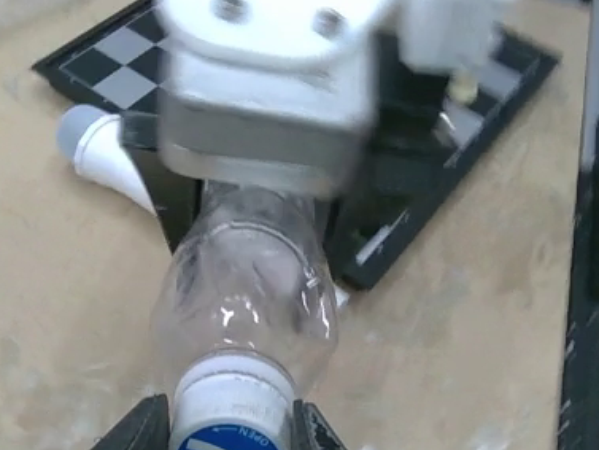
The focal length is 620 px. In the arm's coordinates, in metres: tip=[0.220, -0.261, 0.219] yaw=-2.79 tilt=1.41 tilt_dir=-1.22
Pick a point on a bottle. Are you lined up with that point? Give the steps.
Bottle: at (243, 321)
Where the gripper would land if it went straight down: (228, 412)
Error right in the picture ≈ 0.003 m
Error up in the picture ≈ 0.029 m
Picture right, in the arm's axes = (cos(yaw), sin(yaw)) = (cos(-2.79), sin(-2.79)) = (-0.939, -0.344)
Picture up, in the arm's axes = (-sin(yaw), cos(yaw)) = (0.344, -0.939)
Move = error right × picture right + error up × picture up = 0.003 × (-0.939, -0.344) + 0.029 × (0.344, -0.939) = (0.007, -0.028) m
Target = tip + move = (0.220, -0.261) + (0.007, -0.028) = (0.227, -0.289) m
Distance to move = √(0.007² + (-0.028)²) = 0.029 m
Lined up (within 0.02 m)? 0.029 ≥ 0.02, so no
